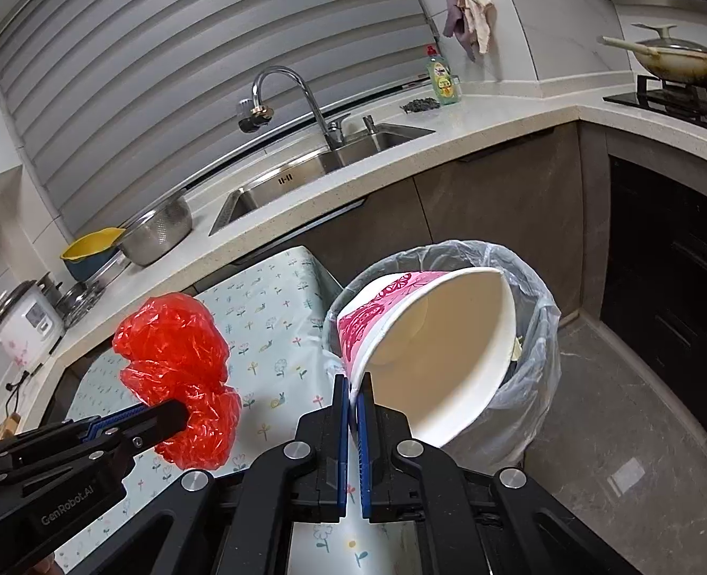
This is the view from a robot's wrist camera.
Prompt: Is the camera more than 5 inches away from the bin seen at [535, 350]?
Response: Yes

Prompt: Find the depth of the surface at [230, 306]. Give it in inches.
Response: Close to 20.7 inches.

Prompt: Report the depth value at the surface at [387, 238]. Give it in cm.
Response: Estimated at 69.0 centimeters.

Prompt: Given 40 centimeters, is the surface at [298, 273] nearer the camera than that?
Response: No

